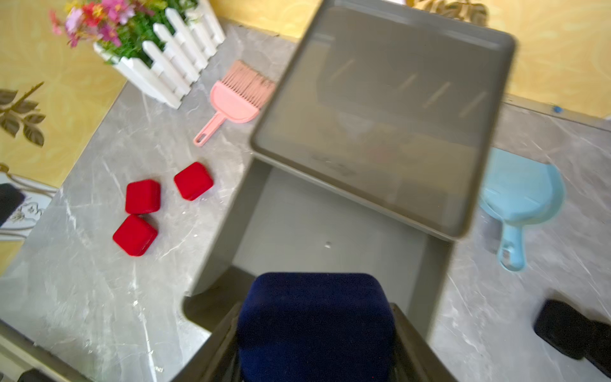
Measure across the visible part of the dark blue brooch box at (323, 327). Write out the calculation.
True size: about 5.5 cm
Edge pixels: (237, 327), (395, 327)
Size in pixels = 395 - 237 = 158 px
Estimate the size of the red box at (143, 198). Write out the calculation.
True size: about 6.2 cm
Edge pixels: (143, 180), (143, 214)
Size in pixels = 214 - 180 = 34 px
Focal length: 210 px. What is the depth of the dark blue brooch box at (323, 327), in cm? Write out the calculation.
Distance from the camera = focal length * true size / size in pixels = 210 * 5.5 / 158 = 7.3 cm
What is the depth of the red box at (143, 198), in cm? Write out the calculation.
Distance from the camera = focal length * true size / size in pixels = 210 * 6.2 / 34 = 38.3 cm
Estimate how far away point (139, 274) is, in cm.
39.6
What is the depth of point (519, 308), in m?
0.34
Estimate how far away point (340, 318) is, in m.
0.07
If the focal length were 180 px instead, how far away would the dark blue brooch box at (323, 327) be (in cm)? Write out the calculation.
Distance from the camera = focal length * true size / size in pixels = 180 * 5.5 / 158 = 6.3 cm
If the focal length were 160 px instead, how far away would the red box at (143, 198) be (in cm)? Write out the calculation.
Distance from the camera = focal length * true size / size in pixels = 160 * 6.2 / 34 = 29.2 cm
